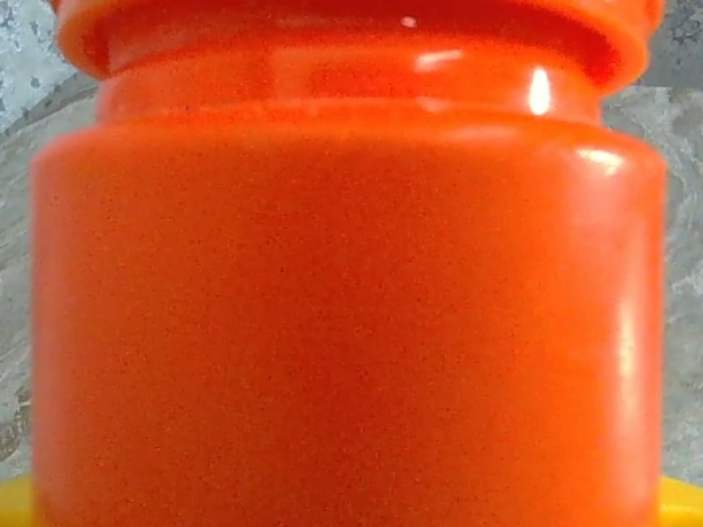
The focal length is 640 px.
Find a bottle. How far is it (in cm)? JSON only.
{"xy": [347, 232], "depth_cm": 4.5}
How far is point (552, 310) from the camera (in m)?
0.05
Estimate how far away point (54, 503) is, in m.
0.05
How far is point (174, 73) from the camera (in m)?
0.05
